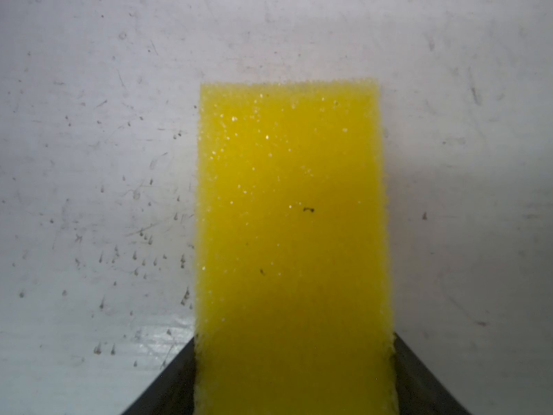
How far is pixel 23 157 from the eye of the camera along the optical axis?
0.394 feet

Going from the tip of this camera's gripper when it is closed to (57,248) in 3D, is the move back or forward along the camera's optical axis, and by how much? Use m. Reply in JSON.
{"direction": "forward", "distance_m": 0.019}

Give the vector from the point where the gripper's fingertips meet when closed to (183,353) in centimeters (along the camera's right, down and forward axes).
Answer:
(-3.8, -0.4, -1.4)

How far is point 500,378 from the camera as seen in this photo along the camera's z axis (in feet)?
0.291

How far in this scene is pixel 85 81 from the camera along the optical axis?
12.0 centimetres

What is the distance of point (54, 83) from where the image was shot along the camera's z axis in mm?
122

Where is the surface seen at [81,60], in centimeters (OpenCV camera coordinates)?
(-9.5, -6.8, 12.2)

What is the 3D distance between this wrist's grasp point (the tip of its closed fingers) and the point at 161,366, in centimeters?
5.8

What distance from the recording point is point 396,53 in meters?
0.105

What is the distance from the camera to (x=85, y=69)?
121mm

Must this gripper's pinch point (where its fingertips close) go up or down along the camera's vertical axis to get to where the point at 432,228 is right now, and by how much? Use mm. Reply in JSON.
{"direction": "up", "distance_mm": 40}

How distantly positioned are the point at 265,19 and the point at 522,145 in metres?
0.132

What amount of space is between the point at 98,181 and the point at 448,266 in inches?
6.35

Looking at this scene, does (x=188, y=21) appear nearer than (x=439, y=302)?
No

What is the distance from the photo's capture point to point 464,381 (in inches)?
3.55

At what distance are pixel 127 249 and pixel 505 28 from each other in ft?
0.659

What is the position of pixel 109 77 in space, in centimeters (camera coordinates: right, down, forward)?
(-8.0, -5.9, 11.9)

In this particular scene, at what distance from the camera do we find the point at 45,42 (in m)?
0.125

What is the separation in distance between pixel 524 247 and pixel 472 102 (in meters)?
0.064

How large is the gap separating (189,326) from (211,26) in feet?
0.433

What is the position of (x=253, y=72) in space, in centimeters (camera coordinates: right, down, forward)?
(-1.0, -6.1, 11.2)

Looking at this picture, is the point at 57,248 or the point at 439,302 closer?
the point at 439,302

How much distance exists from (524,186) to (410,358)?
0.089 m

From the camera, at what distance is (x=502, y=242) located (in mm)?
93

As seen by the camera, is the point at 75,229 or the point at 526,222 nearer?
the point at 526,222
